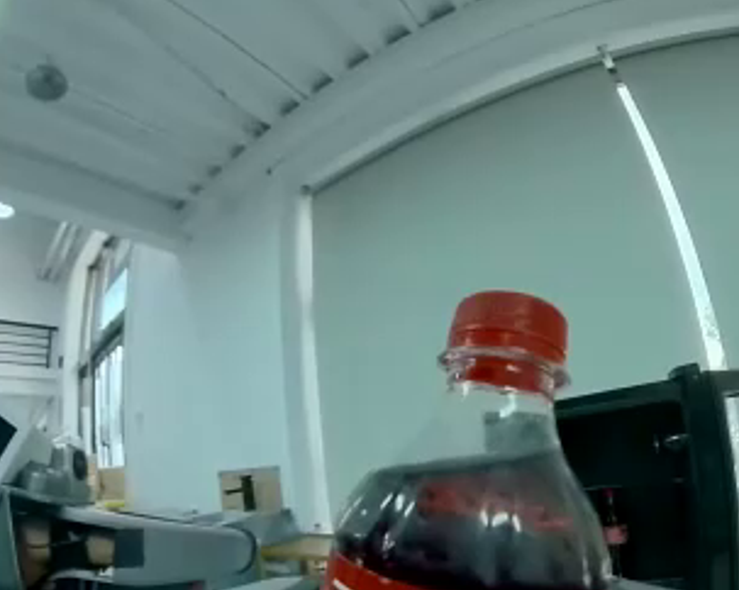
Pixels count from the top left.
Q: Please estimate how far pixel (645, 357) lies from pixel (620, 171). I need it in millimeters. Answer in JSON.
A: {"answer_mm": 773}
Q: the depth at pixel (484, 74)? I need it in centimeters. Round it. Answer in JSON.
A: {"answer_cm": 171}
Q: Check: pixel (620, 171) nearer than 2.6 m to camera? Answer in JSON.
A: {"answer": true}
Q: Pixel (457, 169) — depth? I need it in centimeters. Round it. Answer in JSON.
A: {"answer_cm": 177}
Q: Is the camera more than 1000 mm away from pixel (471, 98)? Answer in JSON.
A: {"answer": true}
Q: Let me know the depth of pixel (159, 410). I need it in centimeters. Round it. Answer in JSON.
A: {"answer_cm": 263}
